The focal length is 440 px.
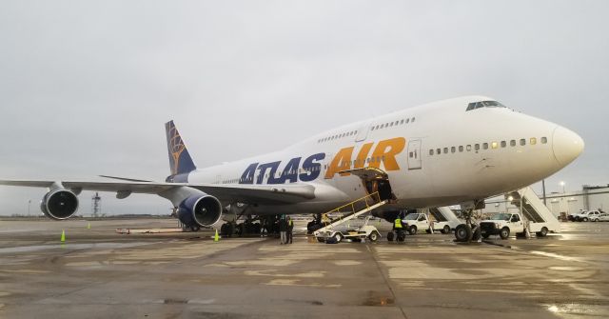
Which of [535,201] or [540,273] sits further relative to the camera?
[535,201]

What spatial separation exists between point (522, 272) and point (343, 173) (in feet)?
36.4

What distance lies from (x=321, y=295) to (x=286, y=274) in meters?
2.18

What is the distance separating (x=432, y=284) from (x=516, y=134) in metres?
8.95

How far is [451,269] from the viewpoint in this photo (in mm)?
8672

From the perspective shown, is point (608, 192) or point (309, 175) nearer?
point (309, 175)

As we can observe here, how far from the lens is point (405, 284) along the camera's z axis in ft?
22.7

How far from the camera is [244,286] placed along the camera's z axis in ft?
22.7

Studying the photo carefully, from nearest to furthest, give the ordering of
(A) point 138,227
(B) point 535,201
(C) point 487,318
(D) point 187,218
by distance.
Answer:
(C) point 487,318 → (D) point 187,218 → (B) point 535,201 → (A) point 138,227

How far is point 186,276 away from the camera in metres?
8.05

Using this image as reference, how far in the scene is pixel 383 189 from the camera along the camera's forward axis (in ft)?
57.4

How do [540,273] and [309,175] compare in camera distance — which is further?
[309,175]

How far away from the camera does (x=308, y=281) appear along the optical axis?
24.1 ft

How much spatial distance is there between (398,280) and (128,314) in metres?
4.25

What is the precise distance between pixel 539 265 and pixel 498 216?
14449 millimetres

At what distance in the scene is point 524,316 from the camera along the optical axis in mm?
4738

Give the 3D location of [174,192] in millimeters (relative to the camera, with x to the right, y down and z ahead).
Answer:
(-6079, 1559, 20484)

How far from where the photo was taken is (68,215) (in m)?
19.2

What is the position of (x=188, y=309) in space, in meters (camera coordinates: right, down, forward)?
(-1.40, 1.82, 5.29)

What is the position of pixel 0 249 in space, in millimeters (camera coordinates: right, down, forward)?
(-10267, 3053, 14781)

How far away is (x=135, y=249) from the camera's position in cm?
1429

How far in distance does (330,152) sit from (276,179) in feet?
13.3

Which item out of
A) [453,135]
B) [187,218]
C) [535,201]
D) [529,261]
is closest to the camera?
[529,261]
